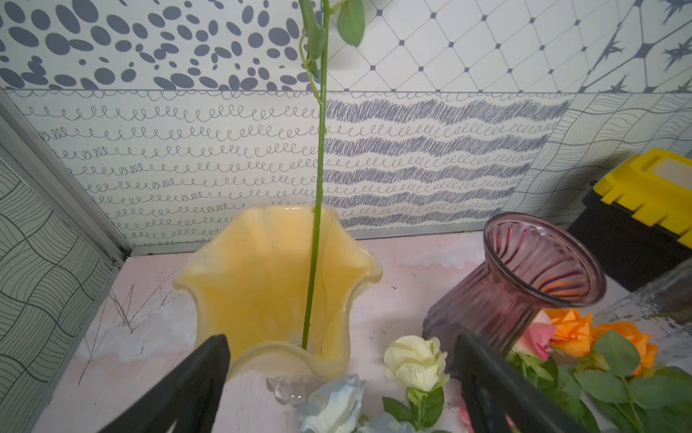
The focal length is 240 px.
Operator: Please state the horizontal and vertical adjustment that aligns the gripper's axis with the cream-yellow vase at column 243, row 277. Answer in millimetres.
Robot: Left: 88 mm / down: 60 mm
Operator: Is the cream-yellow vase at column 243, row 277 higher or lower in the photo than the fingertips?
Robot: Higher
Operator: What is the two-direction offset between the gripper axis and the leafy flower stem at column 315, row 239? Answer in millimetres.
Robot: Left: 25 mm / down: 38 mm
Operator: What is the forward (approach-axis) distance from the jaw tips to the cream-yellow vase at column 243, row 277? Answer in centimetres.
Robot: 10.7 cm
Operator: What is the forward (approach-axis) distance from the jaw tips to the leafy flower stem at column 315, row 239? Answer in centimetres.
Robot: 13.1 cm
